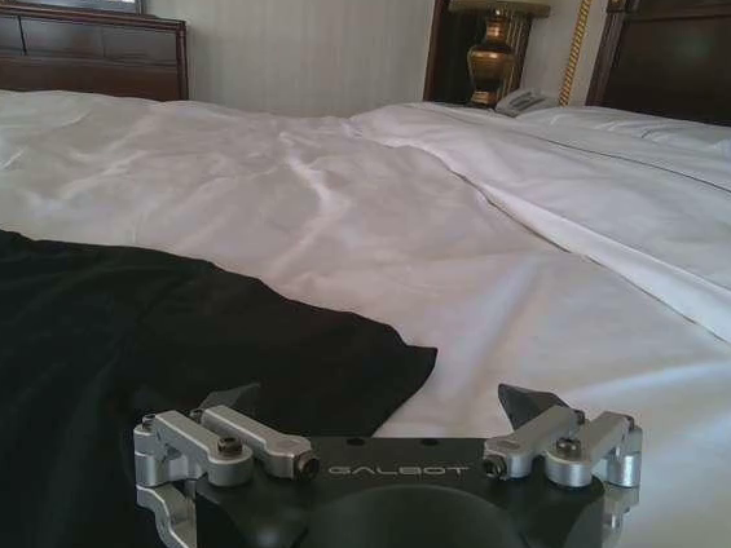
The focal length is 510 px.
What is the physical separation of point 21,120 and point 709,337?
3.234ft

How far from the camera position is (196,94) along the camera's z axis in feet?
9.724

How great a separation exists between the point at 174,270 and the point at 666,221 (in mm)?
438

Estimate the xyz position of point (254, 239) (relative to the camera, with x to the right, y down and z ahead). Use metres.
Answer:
(-0.104, -0.032, 0.469)

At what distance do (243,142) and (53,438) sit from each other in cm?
77.0

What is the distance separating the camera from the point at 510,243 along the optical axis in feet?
1.663

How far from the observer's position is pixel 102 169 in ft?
1.997

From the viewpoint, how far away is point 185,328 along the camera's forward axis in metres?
0.305

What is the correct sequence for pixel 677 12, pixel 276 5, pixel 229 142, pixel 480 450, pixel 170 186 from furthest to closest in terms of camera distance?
1. pixel 276 5
2. pixel 677 12
3. pixel 229 142
4. pixel 170 186
5. pixel 480 450

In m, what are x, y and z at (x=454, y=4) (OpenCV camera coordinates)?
(0.373, -1.132, 2.121)

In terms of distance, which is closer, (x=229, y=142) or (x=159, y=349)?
(x=159, y=349)

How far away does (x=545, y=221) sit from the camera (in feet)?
1.810

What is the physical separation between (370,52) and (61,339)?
10.489 ft

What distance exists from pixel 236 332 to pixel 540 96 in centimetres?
193.0

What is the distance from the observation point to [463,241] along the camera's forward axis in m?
0.500

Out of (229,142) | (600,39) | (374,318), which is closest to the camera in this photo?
(374,318)

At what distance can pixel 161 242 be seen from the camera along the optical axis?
0.433m

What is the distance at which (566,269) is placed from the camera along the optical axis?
0.434 m

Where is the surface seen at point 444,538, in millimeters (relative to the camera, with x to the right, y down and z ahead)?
(16, 53, 101)

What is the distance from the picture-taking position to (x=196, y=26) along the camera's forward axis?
2.829 m

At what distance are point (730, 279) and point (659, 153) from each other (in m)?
0.371

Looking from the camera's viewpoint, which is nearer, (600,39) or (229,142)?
(229,142)

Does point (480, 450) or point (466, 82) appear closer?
point (480, 450)
